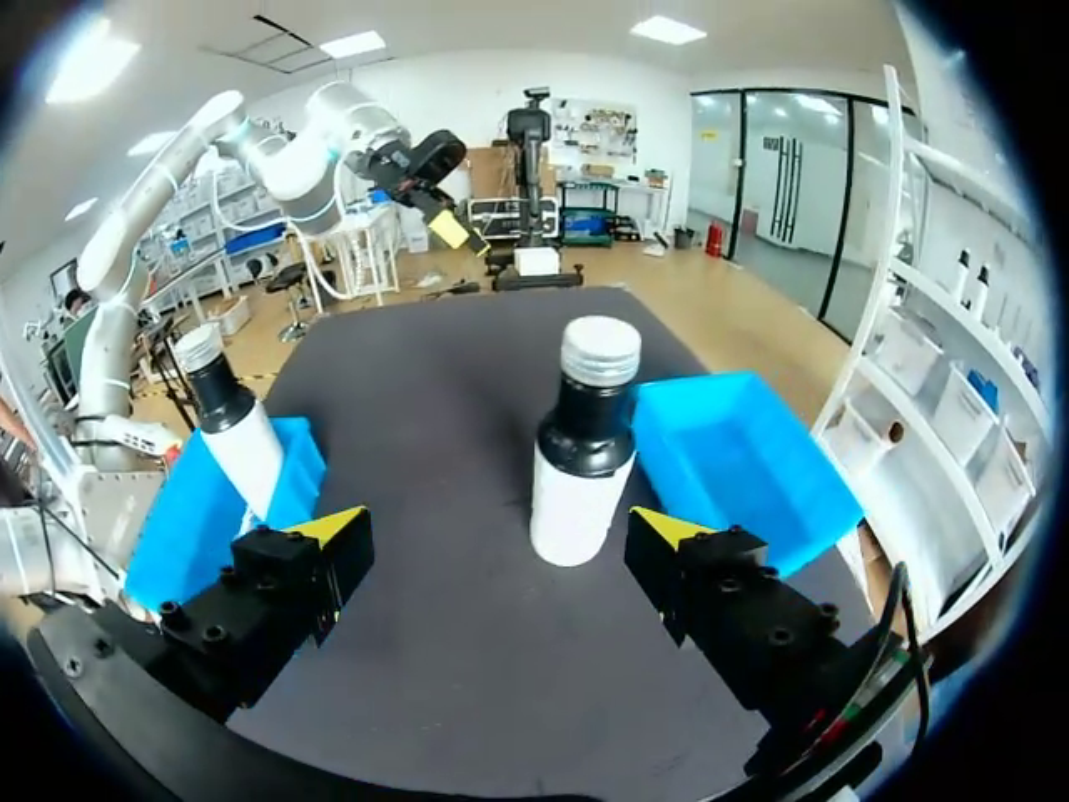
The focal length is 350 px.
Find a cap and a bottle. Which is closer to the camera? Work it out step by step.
Cap: at (603, 346), depth: about 16.5 cm
Bottle: at (585, 446), depth: about 19.1 cm
Depths: 16.5 < 19.1
Answer: cap
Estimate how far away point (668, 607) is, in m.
0.073
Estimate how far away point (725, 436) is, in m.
0.365
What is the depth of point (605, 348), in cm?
16.5
